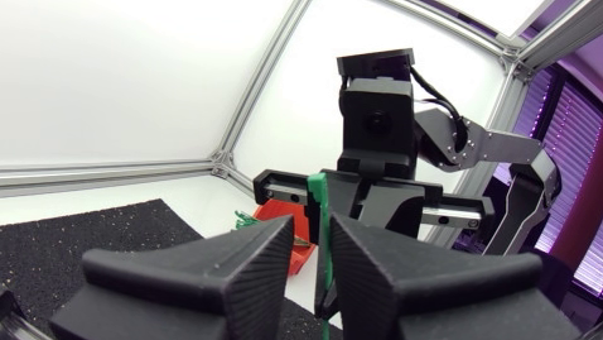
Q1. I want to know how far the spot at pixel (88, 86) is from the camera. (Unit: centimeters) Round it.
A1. ~41 cm

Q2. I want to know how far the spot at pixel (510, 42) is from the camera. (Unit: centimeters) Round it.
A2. ~60 cm

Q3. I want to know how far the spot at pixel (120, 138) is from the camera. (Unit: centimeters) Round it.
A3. ~55 cm

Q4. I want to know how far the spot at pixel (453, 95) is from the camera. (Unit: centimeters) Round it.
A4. ~74 cm

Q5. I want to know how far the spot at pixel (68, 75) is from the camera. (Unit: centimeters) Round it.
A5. ~35 cm

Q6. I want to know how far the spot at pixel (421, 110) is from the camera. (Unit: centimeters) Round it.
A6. ~25 cm

